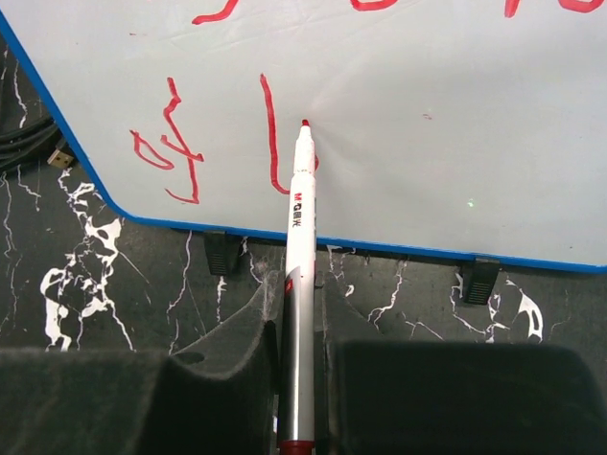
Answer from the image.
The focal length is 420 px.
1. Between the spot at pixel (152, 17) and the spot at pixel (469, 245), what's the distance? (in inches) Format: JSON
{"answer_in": 7.0}
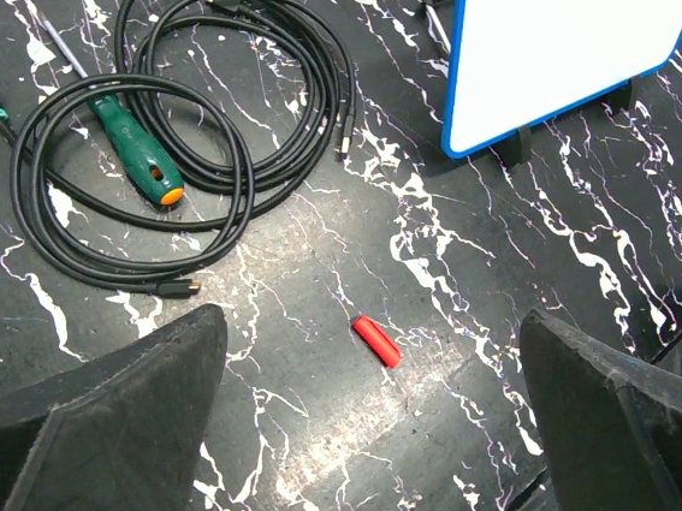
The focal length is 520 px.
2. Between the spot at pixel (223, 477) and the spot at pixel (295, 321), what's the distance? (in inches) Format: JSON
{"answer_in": 4.3}
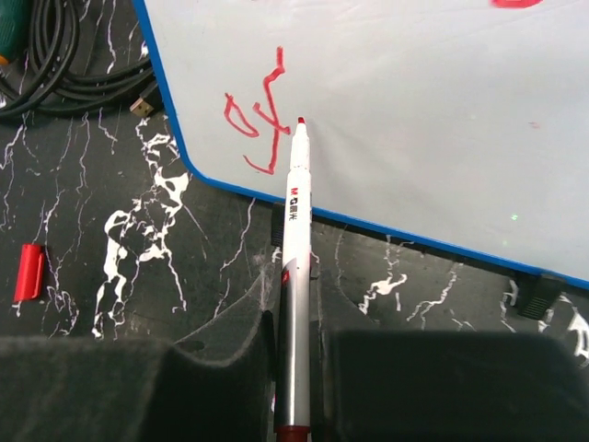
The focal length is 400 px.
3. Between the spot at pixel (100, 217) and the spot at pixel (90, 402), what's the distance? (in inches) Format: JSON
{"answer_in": 11.8}
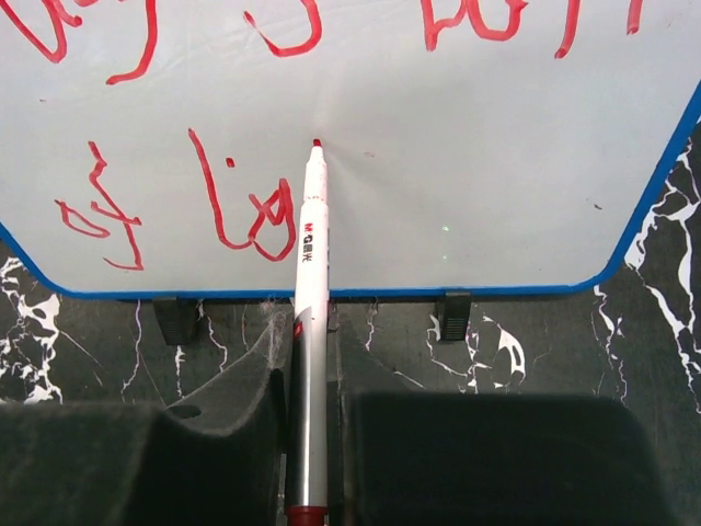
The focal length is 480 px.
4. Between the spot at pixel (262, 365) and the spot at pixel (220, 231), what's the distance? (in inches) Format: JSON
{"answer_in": 5.2}
